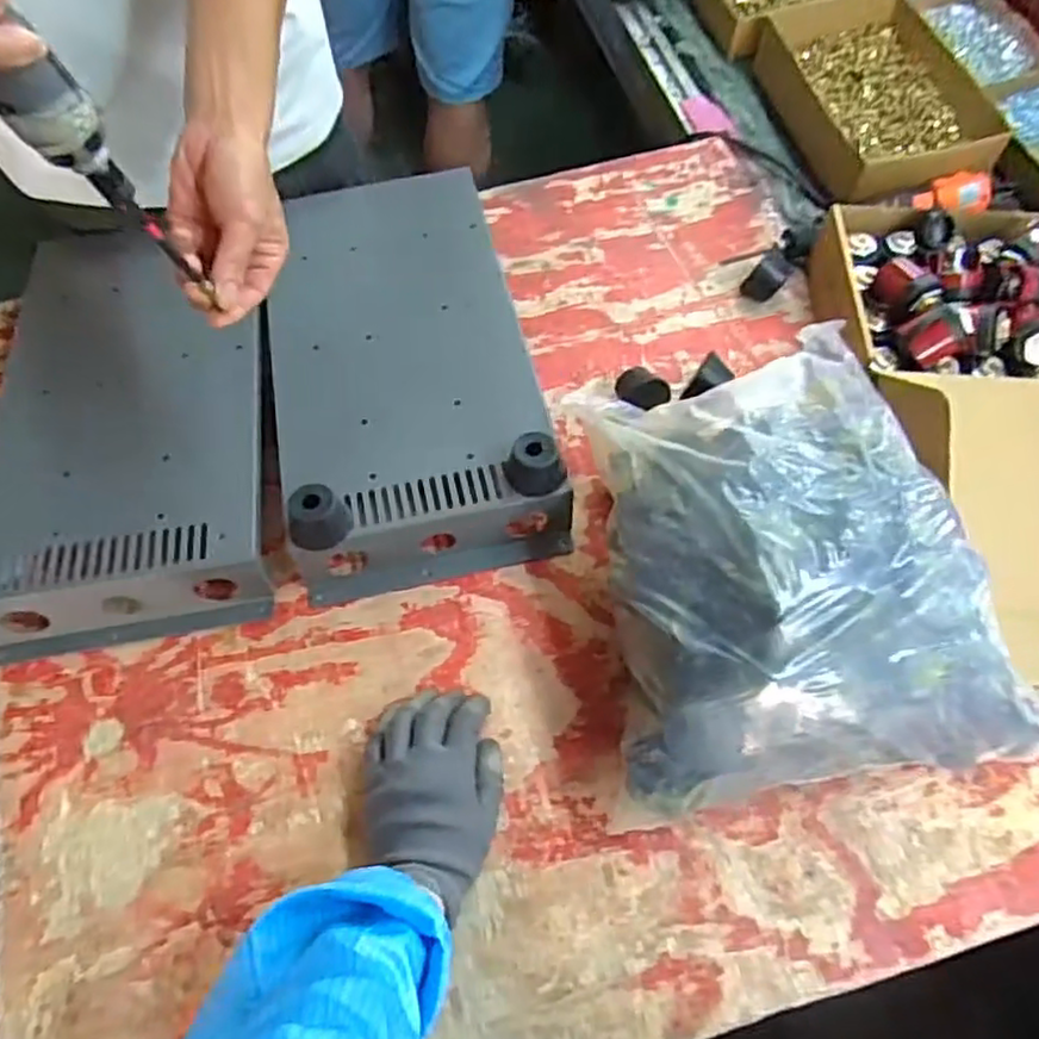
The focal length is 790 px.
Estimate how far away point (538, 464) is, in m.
0.605
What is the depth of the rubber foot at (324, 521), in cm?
59.9
